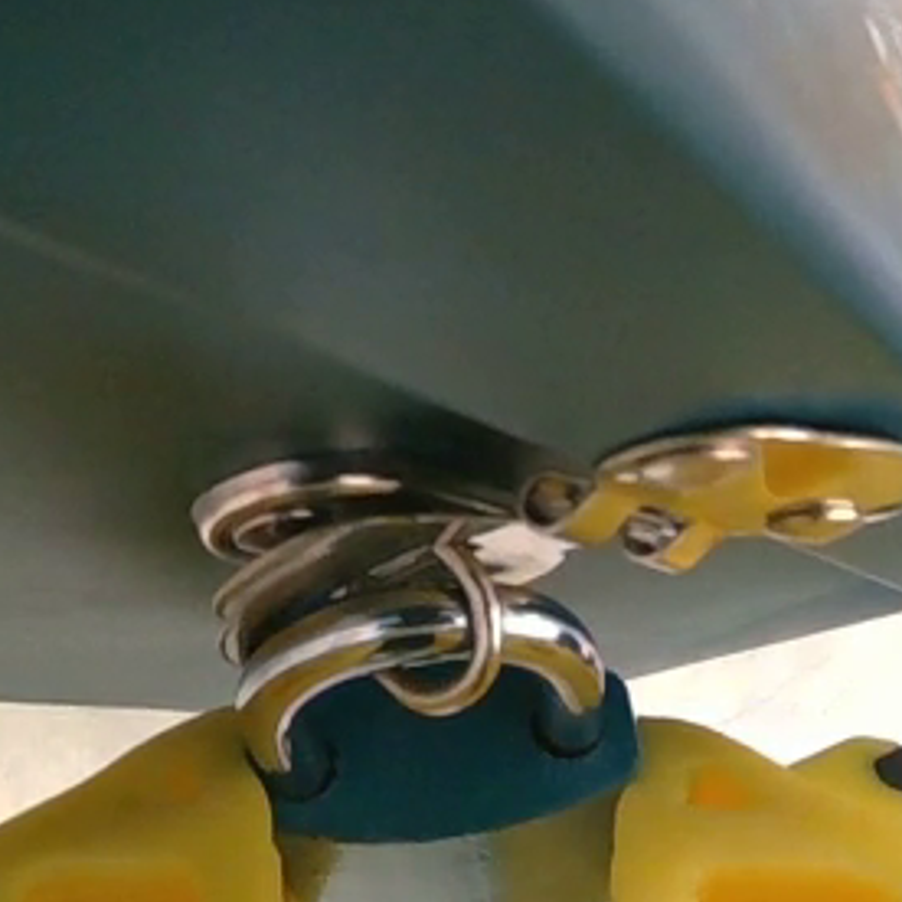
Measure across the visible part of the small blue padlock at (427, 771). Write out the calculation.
Physical size ≈ 2.4 cm
Edges: (271, 811), (633, 720)
Size in the image = √((633 − 271)² + (811 − 720)²) = 373 px
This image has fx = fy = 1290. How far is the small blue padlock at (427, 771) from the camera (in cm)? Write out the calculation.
Distance from the camera = focal length × physical size ÷ size in the image = 1290 × 2.4 ÷ 373 = 8.3 cm
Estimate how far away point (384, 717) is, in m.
0.080
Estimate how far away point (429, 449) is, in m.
0.067
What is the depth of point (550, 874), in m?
0.071
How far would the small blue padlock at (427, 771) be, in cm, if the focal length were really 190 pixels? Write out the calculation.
Distance from the camera = focal length × physical size ÷ size in the image = 190 × 2.4 ÷ 373 = 1.2 cm
